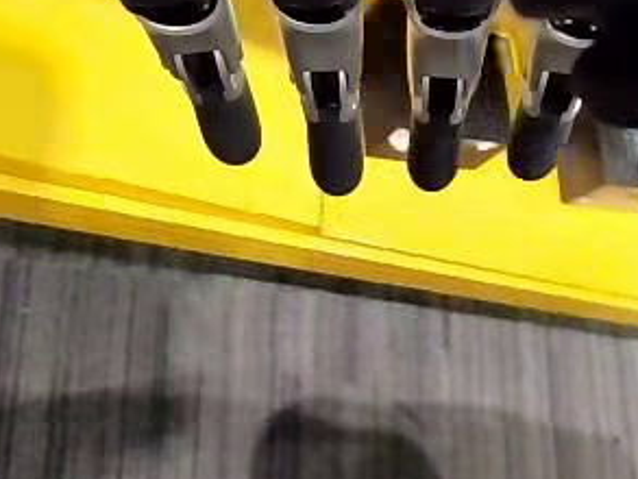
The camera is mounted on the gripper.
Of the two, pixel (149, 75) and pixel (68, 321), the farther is pixel (68, 321).
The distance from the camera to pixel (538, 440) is 678 millimetres.
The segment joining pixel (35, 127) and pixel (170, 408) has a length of 263 millimetres.
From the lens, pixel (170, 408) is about 573 millimetres away.
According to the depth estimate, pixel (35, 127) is 402 millimetres from the camera.
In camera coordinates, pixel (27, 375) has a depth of 549 millimetres.
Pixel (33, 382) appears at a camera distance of 549 millimetres.
